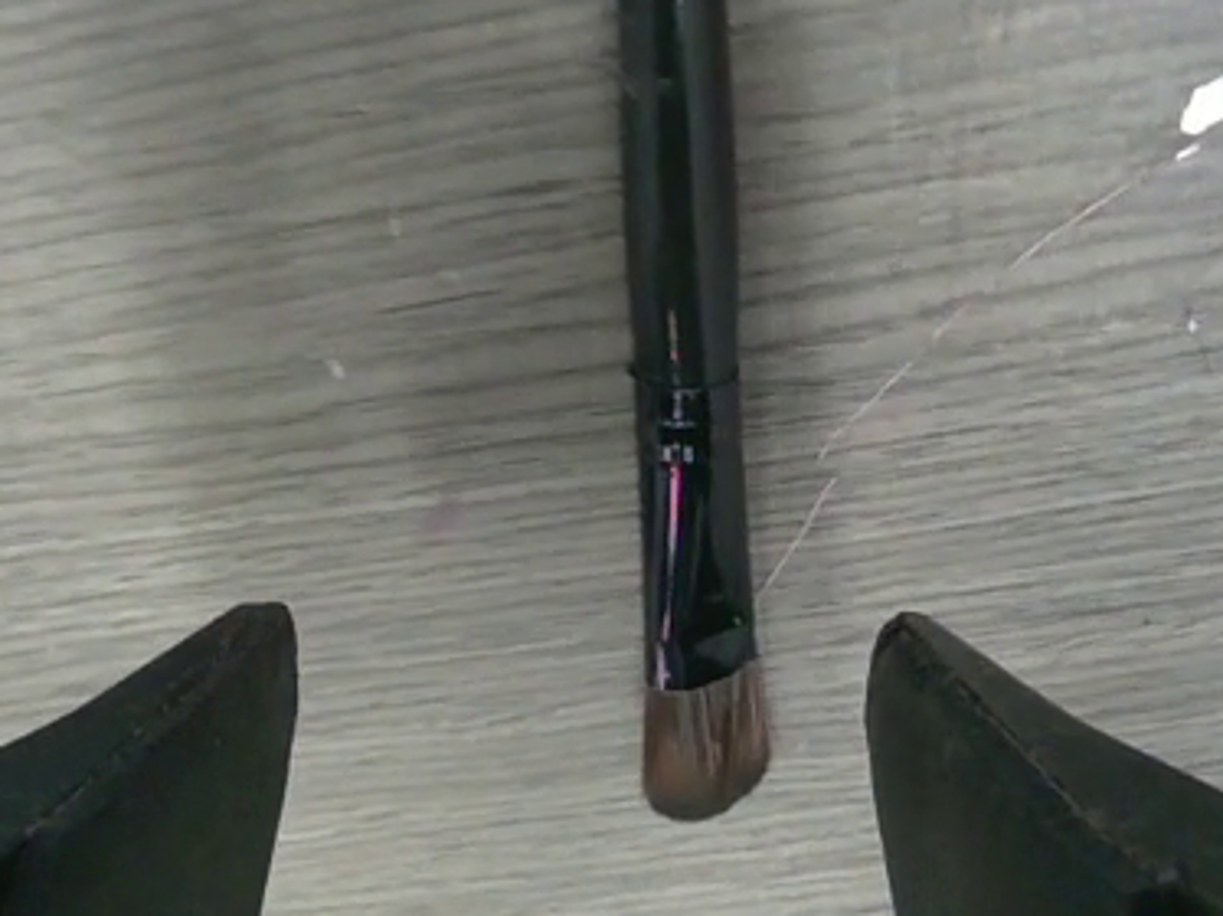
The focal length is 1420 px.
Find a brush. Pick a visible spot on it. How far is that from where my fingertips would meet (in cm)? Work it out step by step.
Where the fingertips would meet: at (571, 645), depth ≈ 14.9 cm
Brush: at (707, 714), depth ≈ 18.2 cm
Ahead = object depth - fingertip depth = 18.2 - 14.9 = 3.3 cm
Right of the fingertips ≈ 1.7 cm
Down from the fingertips ≈ 1.3 cm
Straight-line distance = √(ahead² + right² + down²) = √(3.3² + 1.7² + 1.3²) = 3.9 cm
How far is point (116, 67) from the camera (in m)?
0.153
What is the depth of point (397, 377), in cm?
16.7
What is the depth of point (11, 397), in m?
0.170
